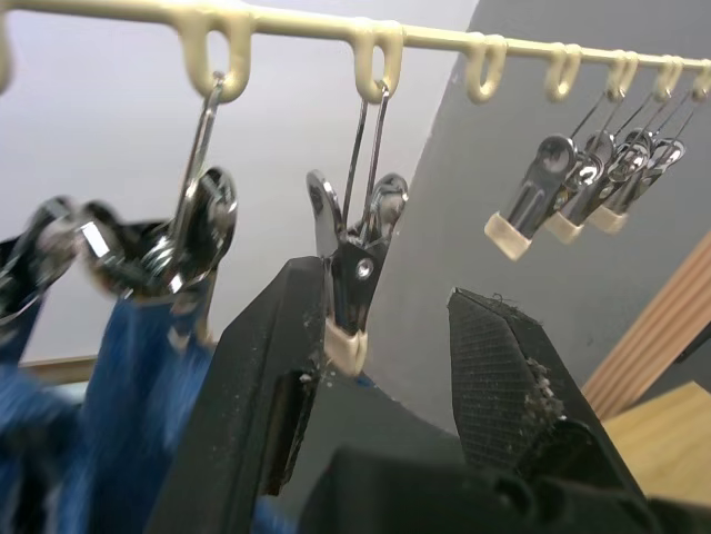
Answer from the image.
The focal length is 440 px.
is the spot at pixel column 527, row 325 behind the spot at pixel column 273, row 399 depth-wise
yes
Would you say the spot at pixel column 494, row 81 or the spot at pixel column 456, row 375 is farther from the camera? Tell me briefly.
The spot at pixel column 494, row 81, it's more distant.
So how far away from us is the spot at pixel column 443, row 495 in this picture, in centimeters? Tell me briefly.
4.5 centimeters from the camera.
